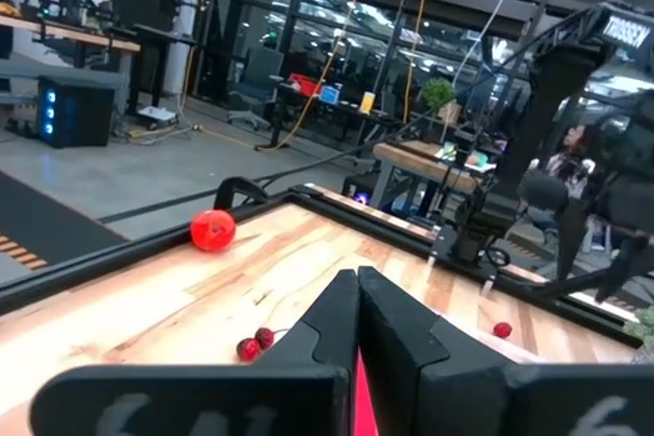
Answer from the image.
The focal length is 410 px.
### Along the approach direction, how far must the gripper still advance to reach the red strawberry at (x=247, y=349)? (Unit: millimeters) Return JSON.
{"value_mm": 227}

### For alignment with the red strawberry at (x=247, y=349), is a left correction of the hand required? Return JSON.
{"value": true}

